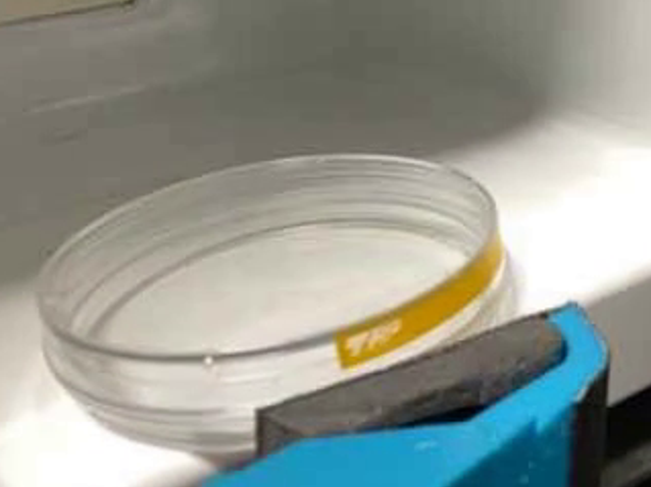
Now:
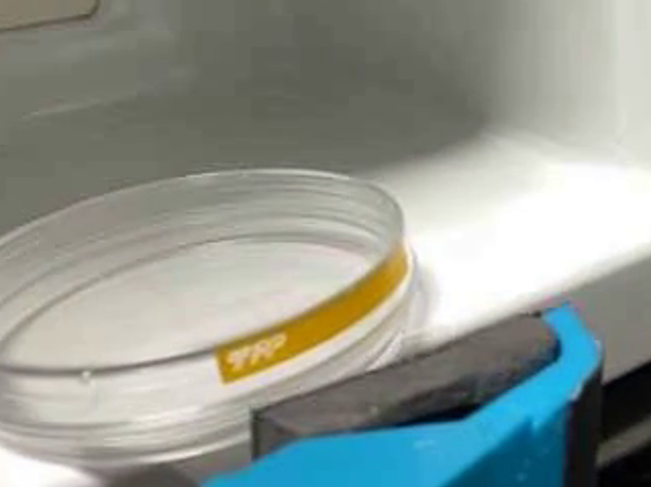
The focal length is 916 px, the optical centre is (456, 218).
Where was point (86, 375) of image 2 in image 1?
[208, 361]
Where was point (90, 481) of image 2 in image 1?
[206, 467]
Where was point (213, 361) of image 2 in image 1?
[332, 347]
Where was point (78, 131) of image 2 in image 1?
[126, 117]
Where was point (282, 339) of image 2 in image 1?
[398, 325]
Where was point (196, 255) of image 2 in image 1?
[276, 241]
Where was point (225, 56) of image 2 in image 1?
[266, 41]
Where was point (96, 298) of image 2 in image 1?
[183, 284]
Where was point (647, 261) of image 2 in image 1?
out of view
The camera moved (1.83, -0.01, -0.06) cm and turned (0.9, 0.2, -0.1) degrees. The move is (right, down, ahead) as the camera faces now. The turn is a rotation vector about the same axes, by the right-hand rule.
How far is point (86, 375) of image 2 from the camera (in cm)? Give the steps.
Same point in image 1: (208, 361)
Lens distortion: small
Without the rotation = (208, 361) rotated by (-0.9, -0.2, 0.1) degrees = (204, 375)
Disparity in x = 204 - 86 = 118 px
Pixels from centre = 204 - 456 = -252 px
Depth = (focal length * move right - pixels from centre * move ahead) / disparity = (916 * 1.83 - (-252) * (-0.06)) / 118 = (1676.28 - 15.12) / 118 = 1661.16 / 118 = 14.1 cm
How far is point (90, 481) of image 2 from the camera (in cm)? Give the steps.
Same point in image 1: (206, 467)
Lens distortion: small
Without the rotation = (206, 467) rotated by (-0.9, -0.2, 0.1) degrees = (201, 482)
Disparity in x = 201 - 90 = 111 px
Pixels from centre = 201 - 456 = -255 px
Depth = (focal length * move right - pixels from centre * move ahead) / disparity = (916 * 1.83 - (-255) * (-0.06)) / 111 = (1676.28 - 15.3) / 111 = 1660.98 / 111 = 15.0 cm
